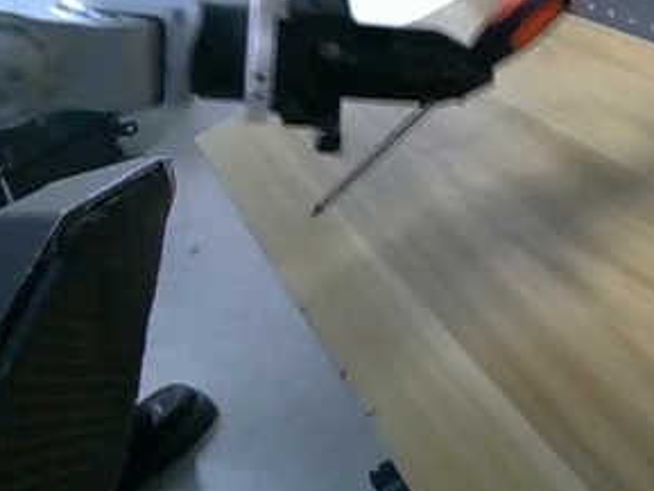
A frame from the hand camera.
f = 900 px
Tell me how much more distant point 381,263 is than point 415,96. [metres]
0.081m
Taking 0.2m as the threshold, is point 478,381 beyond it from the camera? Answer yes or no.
Yes
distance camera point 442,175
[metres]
0.554m
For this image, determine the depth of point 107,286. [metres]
0.084m
